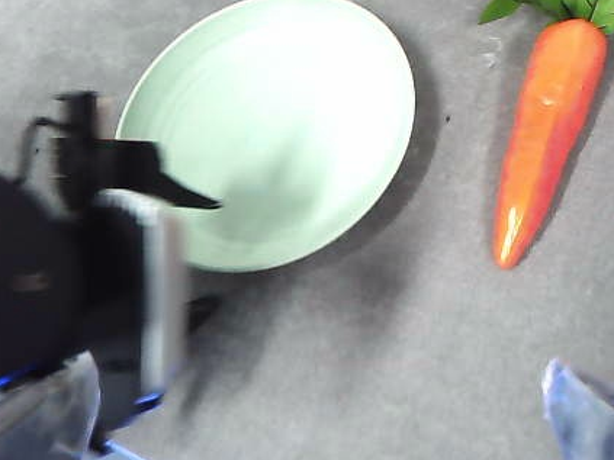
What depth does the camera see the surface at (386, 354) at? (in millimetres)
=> 350 mm
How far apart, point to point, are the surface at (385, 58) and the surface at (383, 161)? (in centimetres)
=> 6.8 cm
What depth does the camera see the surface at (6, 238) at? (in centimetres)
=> 19.9 cm
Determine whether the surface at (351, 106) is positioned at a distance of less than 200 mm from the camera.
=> no
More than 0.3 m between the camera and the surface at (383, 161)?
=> yes
